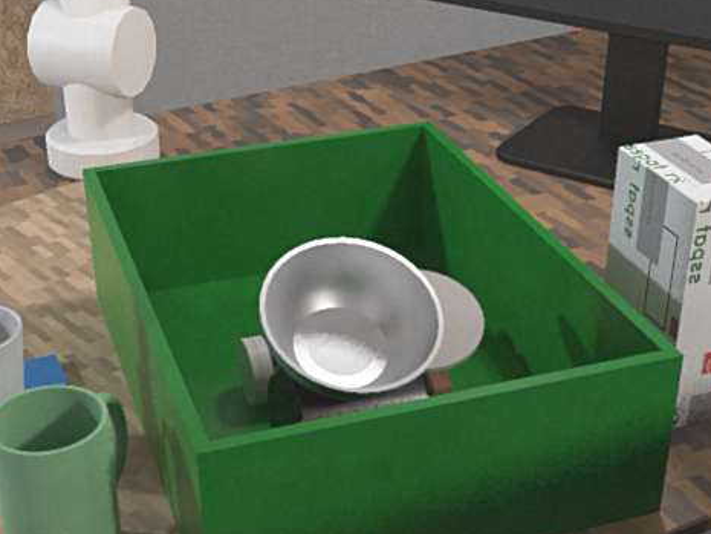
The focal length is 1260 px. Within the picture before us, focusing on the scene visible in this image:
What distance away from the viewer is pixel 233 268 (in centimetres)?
108.4

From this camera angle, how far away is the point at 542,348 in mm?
929

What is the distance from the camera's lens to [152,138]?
1.290m

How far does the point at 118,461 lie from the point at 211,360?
18.5 centimetres

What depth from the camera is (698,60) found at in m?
1.590

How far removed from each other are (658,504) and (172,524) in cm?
31.4

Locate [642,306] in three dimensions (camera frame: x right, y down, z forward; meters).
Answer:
(0.204, 0.028, 0.898)

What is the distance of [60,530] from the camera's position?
2.352 feet

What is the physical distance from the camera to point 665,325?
87.3 centimetres

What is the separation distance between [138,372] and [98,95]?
467mm

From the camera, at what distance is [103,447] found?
718mm

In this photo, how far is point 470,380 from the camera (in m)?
0.949

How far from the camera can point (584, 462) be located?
0.776 m

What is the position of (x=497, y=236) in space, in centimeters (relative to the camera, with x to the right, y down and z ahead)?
(10.9, -2.3, 97.3)

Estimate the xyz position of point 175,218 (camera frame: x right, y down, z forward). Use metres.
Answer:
(-0.150, -0.041, 1.043)
